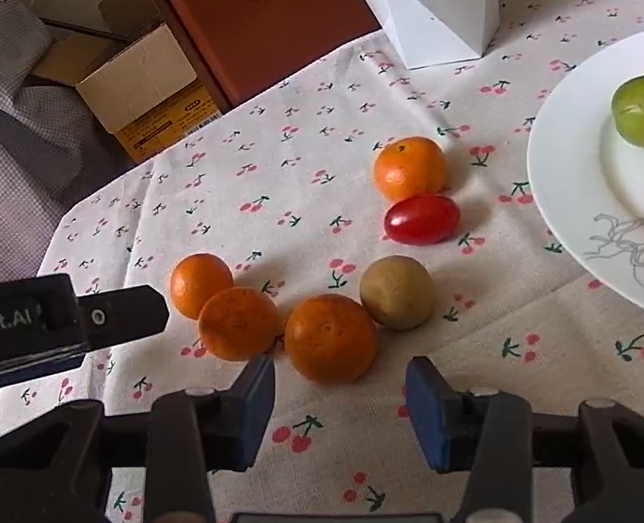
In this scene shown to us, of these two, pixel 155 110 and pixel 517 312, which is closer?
pixel 517 312

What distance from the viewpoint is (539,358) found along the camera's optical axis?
0.514 ft

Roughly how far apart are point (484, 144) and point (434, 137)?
29 mm

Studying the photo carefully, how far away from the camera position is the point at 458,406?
0.318ft

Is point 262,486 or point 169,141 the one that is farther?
point 169,141

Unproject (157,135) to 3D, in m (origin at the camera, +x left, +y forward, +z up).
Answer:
(0.183, 0.561, 0.138)

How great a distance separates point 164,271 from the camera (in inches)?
11.33

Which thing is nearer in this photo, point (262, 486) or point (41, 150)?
point (262, 486)

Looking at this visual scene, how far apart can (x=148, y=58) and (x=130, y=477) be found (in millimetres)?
435

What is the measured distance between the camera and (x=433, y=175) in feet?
0.74

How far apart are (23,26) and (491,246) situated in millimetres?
609

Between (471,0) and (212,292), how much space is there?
0.23 metres

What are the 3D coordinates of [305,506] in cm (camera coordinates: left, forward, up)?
(0.5, 15.5, -7.7)

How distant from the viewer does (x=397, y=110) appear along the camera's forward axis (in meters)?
0.31

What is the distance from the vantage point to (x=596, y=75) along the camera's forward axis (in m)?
0.22

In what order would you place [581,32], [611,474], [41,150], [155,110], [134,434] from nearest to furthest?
[611,474], [134,434], [581,32], [41,150], [155,110]

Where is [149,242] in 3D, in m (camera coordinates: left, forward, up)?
(0.106, 0.318, 0.011)

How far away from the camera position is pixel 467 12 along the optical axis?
0.30 metres

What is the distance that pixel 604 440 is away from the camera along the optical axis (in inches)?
2.81

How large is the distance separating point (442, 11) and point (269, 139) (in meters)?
0.14

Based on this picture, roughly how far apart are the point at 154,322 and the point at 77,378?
0.11 m

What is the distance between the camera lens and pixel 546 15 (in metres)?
0.33

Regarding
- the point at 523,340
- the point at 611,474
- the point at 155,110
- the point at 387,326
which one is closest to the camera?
the point at 611,474
